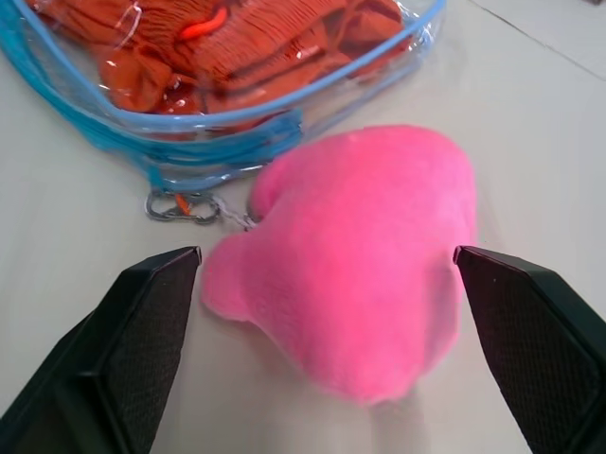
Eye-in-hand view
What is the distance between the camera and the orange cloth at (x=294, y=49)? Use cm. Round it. 17 centimetres or so.
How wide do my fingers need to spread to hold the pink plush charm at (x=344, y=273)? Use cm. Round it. I'd say 8 centimetres.
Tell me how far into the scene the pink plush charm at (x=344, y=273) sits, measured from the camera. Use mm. Depth: 89 millimetres.
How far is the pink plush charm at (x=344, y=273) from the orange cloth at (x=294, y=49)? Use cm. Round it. About 13 centimetres.
